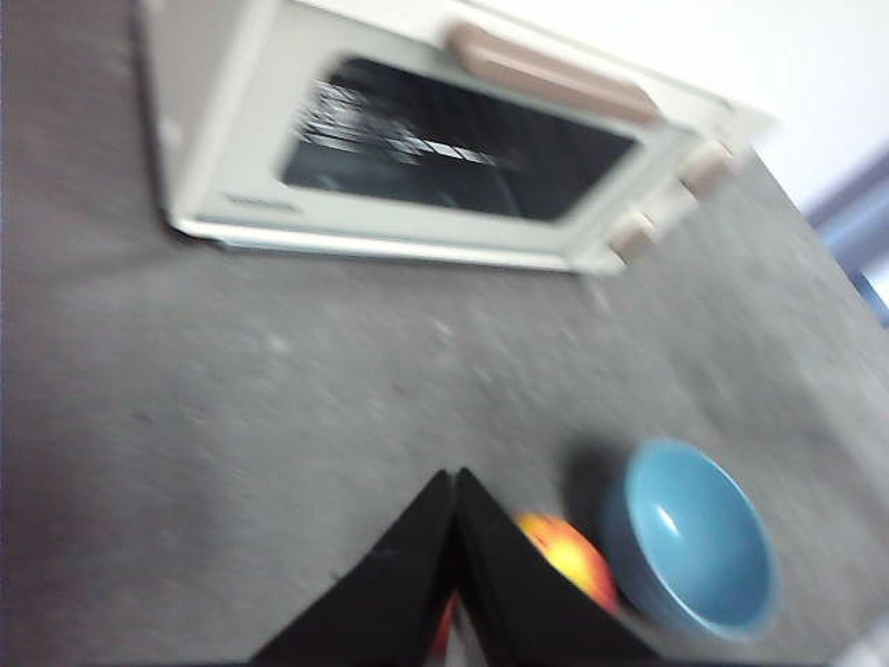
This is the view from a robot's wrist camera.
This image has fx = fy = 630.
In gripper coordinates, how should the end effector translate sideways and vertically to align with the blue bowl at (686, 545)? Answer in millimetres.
163 millimetres to the right / 226 millimetres down

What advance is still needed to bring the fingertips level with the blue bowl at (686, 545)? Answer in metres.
approximately 0.263 metres

